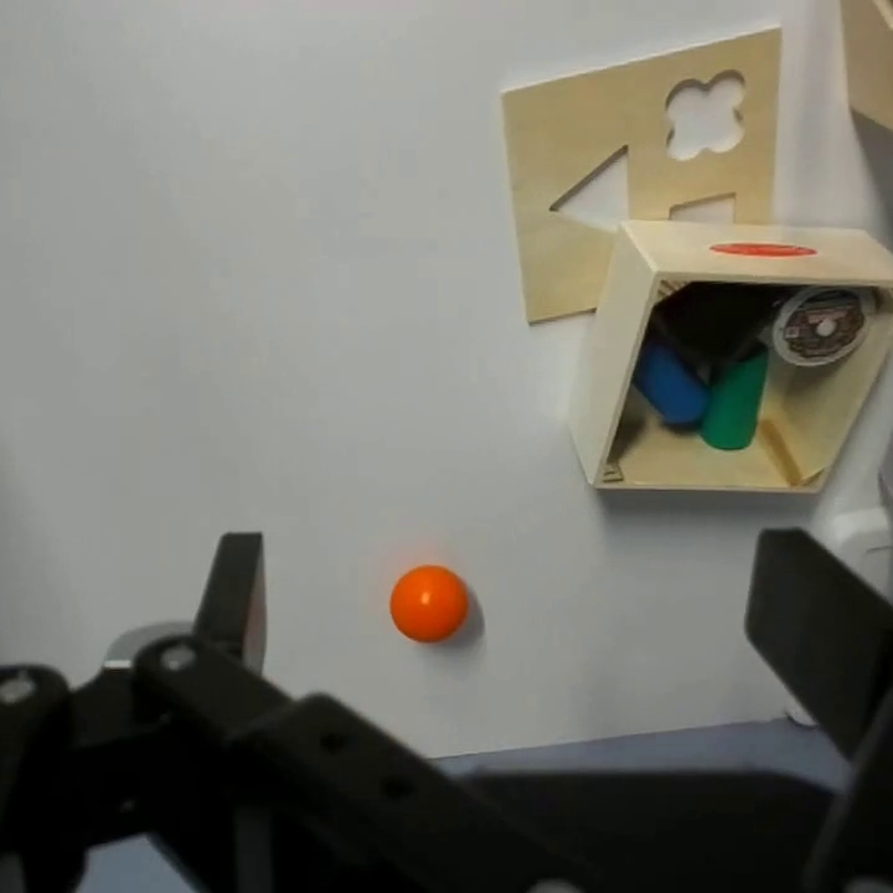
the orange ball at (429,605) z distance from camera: 578 mm
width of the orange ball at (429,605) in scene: 50 mm
